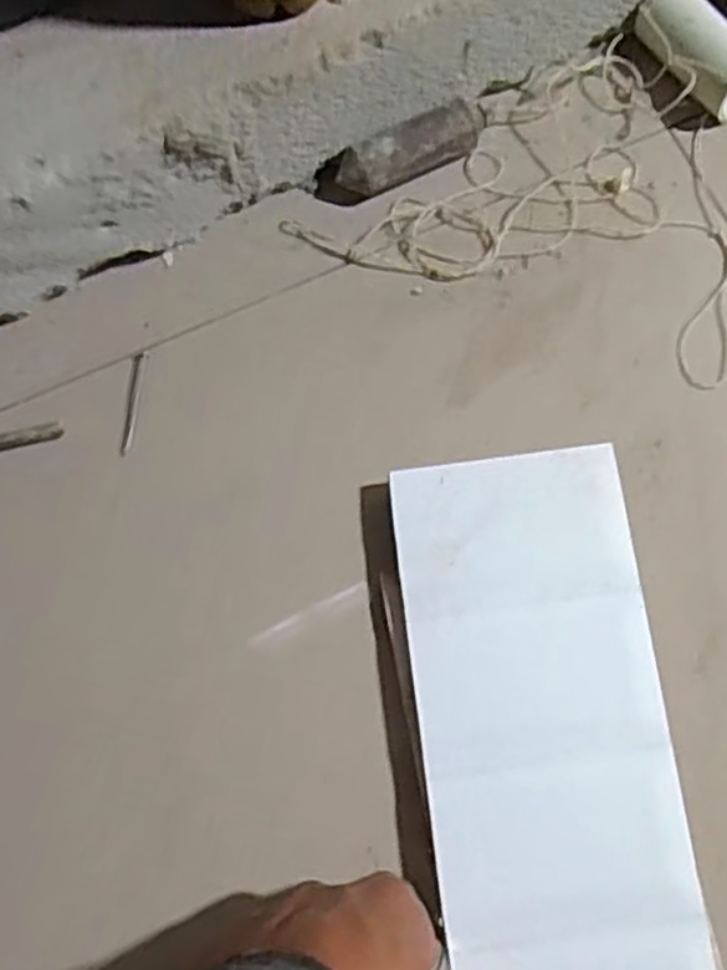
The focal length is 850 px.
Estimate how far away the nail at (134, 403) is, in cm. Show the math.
Edges: (141, 352), (123, 457)
True size ≈ 4.9 cm
Size in the image = √((141 - 123)² + (457 - 352)²) = 107 px
Distance = focal length · true size / size in the image = 850 · 4.9 / 107 = 38.9 cm
